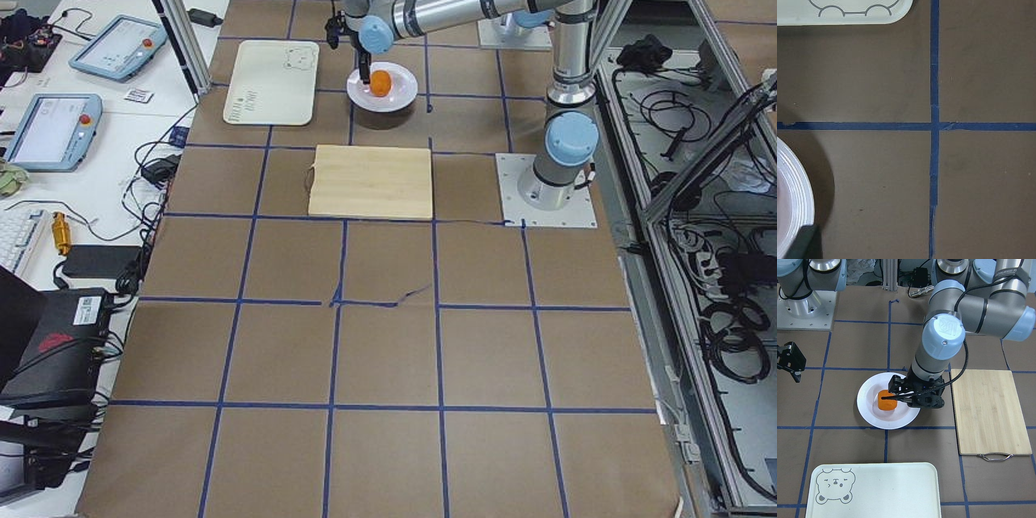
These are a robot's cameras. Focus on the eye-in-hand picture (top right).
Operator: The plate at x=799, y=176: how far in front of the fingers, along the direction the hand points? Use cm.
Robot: 28.2 centimetres.
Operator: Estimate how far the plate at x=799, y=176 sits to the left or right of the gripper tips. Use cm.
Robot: 13.9 centimetres to the left.
